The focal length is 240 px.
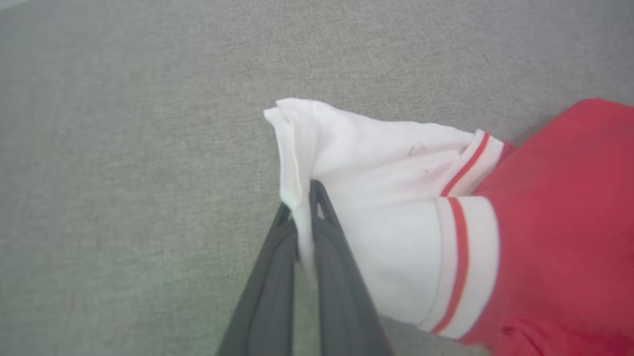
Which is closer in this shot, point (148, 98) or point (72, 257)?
point (72, 257)

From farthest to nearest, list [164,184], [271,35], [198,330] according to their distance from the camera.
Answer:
[271,35], [164,184], [198,330]

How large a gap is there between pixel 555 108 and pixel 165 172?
26.5 cm

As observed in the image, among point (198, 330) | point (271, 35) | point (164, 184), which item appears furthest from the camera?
point (271, 35)

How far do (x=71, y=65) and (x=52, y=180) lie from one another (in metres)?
0.103

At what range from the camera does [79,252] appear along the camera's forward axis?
0.129 meters

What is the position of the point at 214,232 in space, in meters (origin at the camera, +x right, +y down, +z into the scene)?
(-0.055, 0.034, 0.133)

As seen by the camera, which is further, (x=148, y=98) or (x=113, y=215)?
(x=148, y=98)

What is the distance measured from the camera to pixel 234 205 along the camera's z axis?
5.41 inches

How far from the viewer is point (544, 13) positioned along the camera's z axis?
0.200 meters

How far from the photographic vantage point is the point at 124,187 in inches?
5.60

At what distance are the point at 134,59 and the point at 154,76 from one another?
29mm

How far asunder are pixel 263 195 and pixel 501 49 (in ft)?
0.690

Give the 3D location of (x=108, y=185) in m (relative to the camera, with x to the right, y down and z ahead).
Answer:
(-0.125, 0.009, 0.143)

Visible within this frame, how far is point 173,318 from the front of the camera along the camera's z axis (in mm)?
119

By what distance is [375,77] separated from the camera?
0.169 m

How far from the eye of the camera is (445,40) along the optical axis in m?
0.183

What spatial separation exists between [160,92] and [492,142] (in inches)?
8.65

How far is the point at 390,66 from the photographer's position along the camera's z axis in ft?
0.568

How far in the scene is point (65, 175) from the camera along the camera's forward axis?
0.478 ft

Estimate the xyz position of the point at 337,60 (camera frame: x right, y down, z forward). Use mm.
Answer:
(17, -80, 176)

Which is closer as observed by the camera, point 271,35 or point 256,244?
point 256,244
